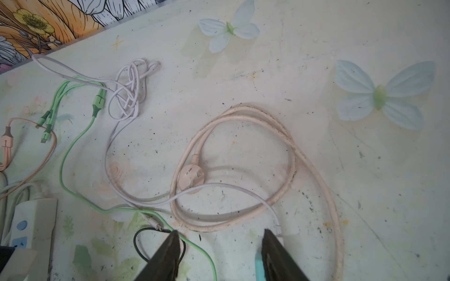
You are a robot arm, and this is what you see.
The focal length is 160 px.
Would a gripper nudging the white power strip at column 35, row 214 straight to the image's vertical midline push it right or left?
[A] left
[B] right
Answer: B
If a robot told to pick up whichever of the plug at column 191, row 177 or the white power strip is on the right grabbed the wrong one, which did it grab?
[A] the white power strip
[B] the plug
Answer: A
